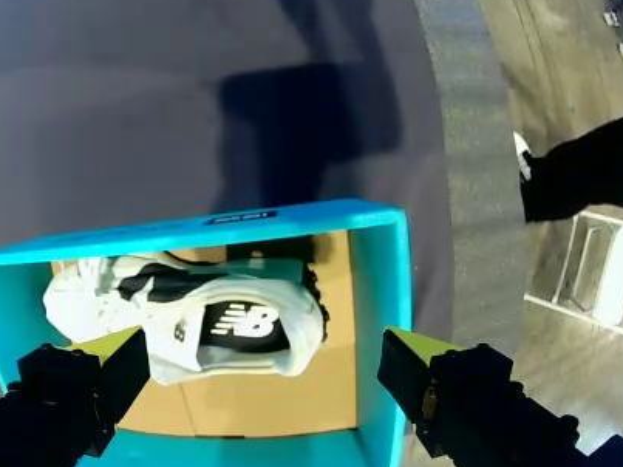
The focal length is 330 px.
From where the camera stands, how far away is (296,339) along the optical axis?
225 millimetres

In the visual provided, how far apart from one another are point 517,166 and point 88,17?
573 millimetres

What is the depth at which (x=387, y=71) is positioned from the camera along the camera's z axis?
1.041 ft

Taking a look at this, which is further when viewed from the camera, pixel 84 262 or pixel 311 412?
pixel 311 412

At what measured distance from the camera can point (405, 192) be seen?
337 mm

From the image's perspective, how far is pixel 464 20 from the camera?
32.2 centimetres

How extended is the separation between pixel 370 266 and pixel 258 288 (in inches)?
3.68

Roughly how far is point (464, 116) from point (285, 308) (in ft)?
0.962

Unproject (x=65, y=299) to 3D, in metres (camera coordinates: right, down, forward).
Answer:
(-0.231, 0.069, 0.244)

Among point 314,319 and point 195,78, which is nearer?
point 314,319

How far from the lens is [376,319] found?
268 millimetres

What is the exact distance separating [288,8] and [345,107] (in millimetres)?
130

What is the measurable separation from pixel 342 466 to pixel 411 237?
272 mm

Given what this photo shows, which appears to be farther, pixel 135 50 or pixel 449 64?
pixel 449 64

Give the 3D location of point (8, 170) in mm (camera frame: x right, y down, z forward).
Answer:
(-387, -74, 281)

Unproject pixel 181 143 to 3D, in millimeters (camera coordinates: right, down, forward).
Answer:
(-131, -92, 305)

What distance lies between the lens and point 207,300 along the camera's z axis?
0.233 metres

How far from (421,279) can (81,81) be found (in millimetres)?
455

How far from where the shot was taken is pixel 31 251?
0.175 m

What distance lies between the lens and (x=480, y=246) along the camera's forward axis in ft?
1.183

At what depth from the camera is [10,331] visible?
0.716 feet
